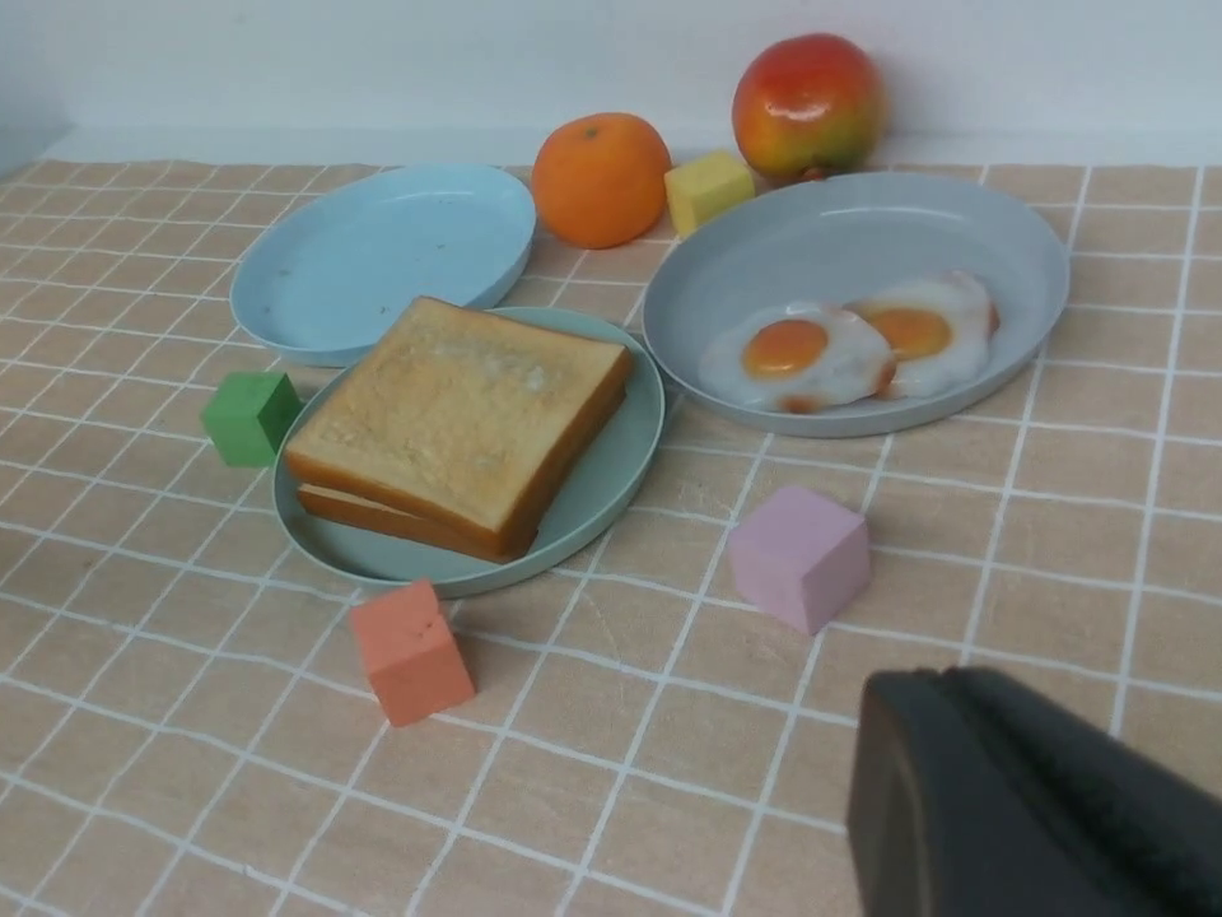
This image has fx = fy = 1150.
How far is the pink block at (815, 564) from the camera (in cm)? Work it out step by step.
True size: about 5.1 cm
Endpoints: (740, 524), (862, 590)
Size in the image = sqrt((862 - 740)^2 + (590 - 524)^2) = 139 px
Distance = focal length * true size / size in the image = 1150 * 5.1 / 139 = 42.2 cm
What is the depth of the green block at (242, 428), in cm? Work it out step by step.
True size: about 5.3 cm
Endpoints: (224, 463), (272, 372)
Size in the image = sqrt((272 - 224)^2 + (463 - 372)^2) = 103 px
Distance = focal length * true size / size in the image = 1150 * 5.3 / 103 = 59.2 cm
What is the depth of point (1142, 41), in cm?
55.7
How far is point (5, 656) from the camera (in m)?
0.534
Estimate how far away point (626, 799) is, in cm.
39.3
